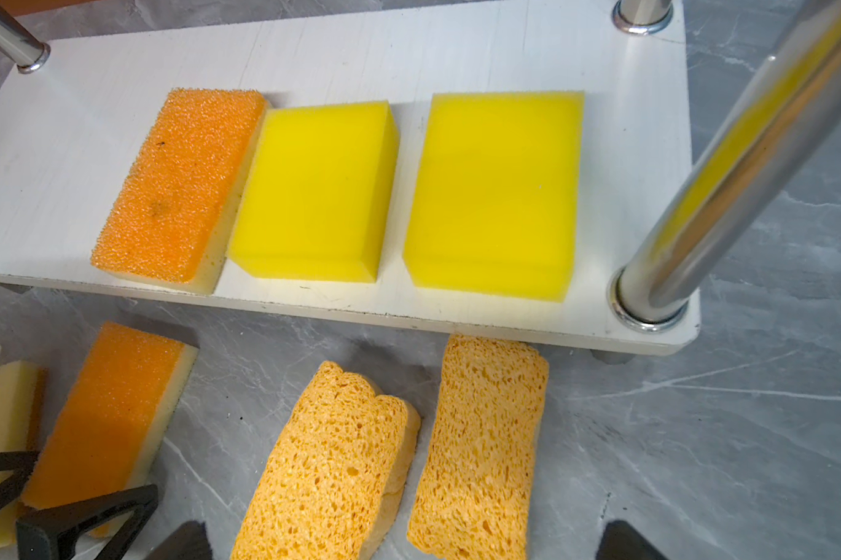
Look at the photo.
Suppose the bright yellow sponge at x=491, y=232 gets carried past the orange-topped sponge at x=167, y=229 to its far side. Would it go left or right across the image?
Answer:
Left.
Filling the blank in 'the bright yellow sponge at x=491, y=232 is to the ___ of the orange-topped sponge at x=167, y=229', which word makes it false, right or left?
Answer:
Left.
